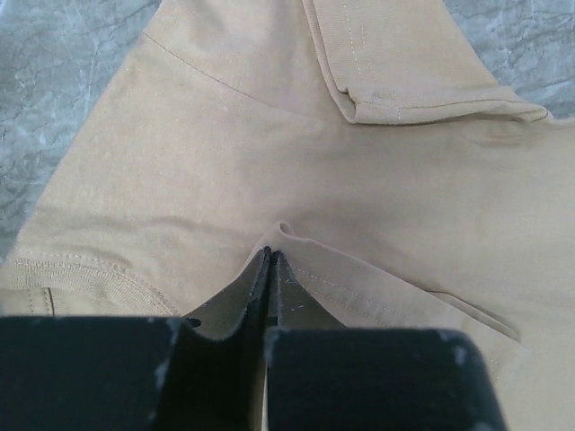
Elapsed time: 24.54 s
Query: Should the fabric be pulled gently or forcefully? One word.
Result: Gently
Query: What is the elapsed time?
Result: The elapsed time is 24.54 s.
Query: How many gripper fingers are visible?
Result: There are two gripper fingers visible.
Query: More than 4 inches between the camera and the spot at (403, 81)?
Result: yes
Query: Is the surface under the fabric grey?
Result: Yes, the surface under the fabric is a mottled grey.
